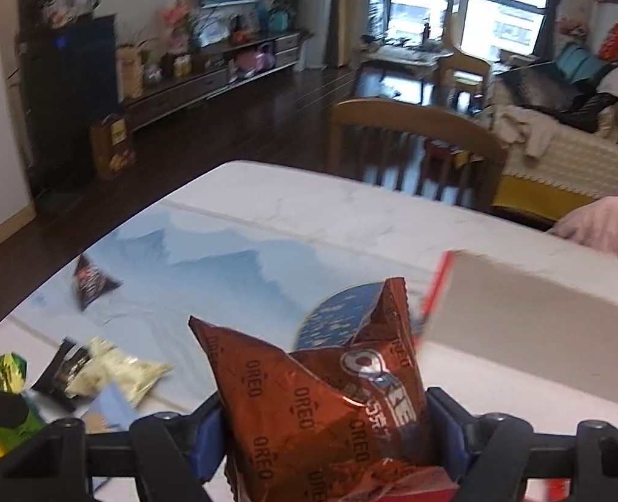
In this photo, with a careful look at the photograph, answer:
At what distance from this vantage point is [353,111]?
3.471 feet

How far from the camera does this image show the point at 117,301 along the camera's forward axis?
46.8 centimetres

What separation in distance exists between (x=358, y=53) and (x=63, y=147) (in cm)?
236.1

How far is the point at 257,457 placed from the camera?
0.10 meters

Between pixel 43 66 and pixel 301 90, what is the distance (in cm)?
248.6

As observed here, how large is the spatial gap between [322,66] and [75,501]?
5.12m

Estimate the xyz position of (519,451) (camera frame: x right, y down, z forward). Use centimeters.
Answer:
(4.0, 3.7, 7.3)

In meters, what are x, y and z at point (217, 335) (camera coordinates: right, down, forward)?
(-0.026, 0.023, 0.123)

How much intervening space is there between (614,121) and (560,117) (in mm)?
262

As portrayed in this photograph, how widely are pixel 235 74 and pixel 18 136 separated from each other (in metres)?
1.98

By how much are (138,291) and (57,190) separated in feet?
6.73

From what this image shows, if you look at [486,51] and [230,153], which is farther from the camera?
[486,51]

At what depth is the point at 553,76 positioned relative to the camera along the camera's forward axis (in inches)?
88.83

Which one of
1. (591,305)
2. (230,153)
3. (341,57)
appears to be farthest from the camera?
(341,57)

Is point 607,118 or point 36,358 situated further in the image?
point 607,118

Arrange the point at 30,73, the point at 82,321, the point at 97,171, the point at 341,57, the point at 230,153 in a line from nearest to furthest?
the point at 82,321 < the point at 30,73 < the point at 97,171 < the point at 230,153 < the point at 341,57

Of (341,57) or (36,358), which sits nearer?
(36,358)

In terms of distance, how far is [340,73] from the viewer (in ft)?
15.09

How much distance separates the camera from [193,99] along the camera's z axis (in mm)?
3003

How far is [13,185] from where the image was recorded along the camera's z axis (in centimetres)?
182.0

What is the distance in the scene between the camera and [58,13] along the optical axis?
72.15 inches

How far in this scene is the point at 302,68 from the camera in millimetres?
4613

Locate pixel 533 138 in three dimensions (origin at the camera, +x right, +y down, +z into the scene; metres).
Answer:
(0.948, -0.500, 1.730)
